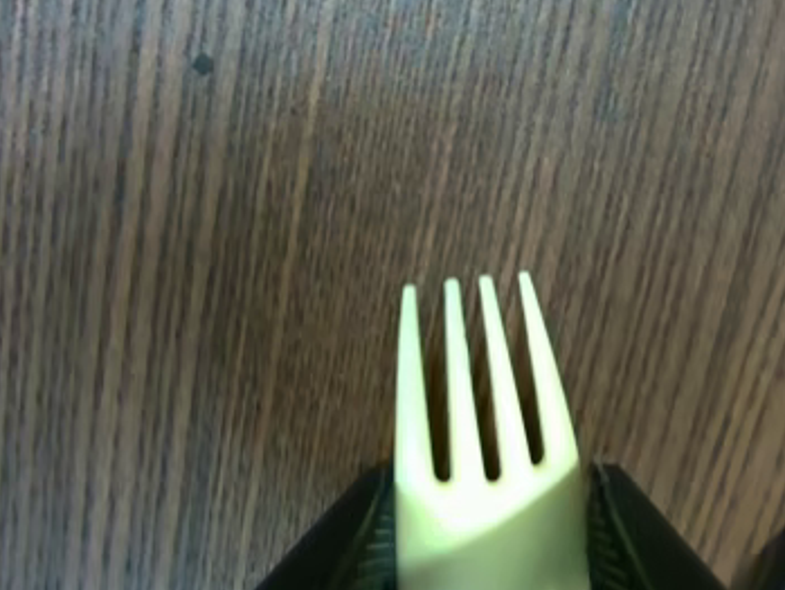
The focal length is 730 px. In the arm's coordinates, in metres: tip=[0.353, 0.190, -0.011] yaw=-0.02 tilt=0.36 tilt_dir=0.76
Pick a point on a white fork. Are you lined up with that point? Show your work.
White fork: pixel (489, 532)
Going straight down, the gripper lands at: (491, 499)
Error right in the image ~ -0.002 m
Error up in the image ~ 0.002 m
Image right, in the arm's axes = (cos(yaw), sin(yaw)) = (cos(-0.02), sin(-0.02)) = (1.000, -0.020)
Image up, in the arm's axes = (-sin(yaw), cos(yaw)) = (0.020, 1.000)
Move = error right * image right + error up * image up = -0.002 * (1.000, -0.020) + 0.002 * (0.020, 1.000) = (-0.002, 0.002) m
Target = tip + move = (0.353, 0.190) + (-0.002, 0.002) = (0.351, 0.192) m
Distance to move = sqrt((-0.002)**2 + 0.002**2) = 0.003 m
Lined up (within 0.02 m)? 0.003 < 0.02, so yes
